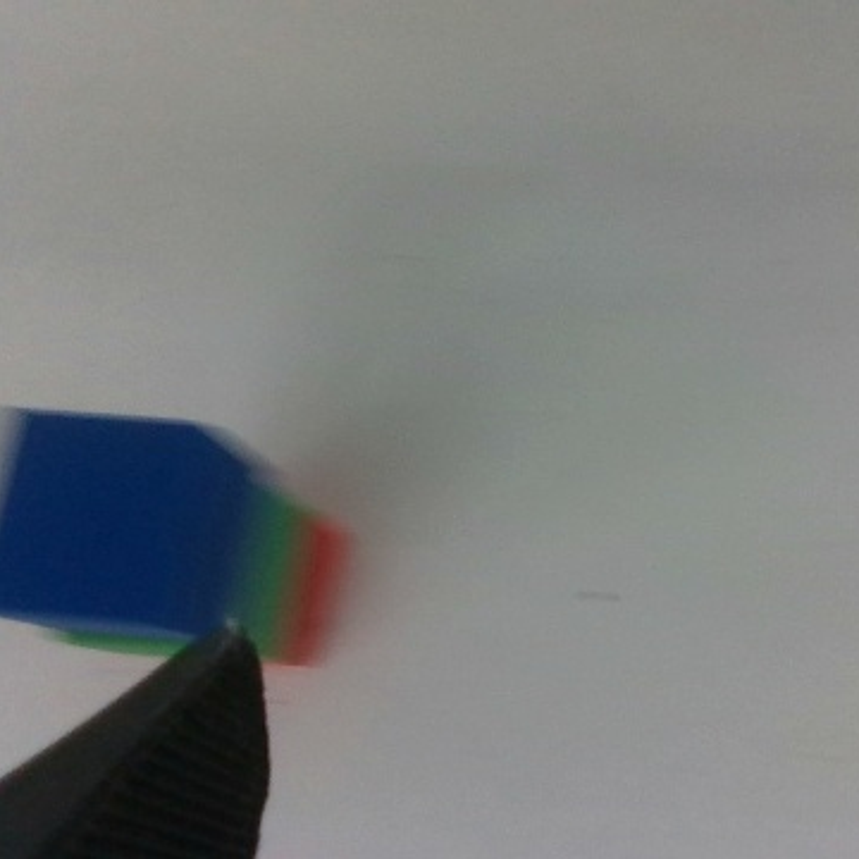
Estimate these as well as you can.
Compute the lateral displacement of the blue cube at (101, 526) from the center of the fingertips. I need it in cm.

left: 11.0

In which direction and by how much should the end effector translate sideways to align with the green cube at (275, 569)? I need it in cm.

left: 8.5

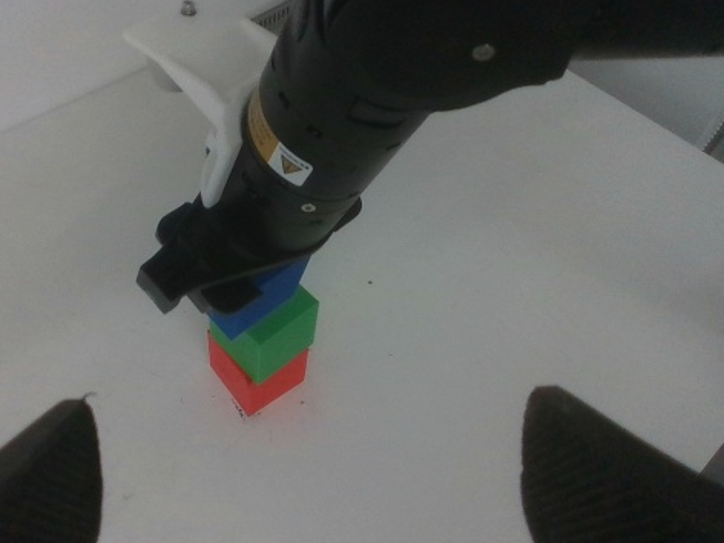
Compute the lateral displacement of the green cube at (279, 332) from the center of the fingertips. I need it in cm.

left: 0.8

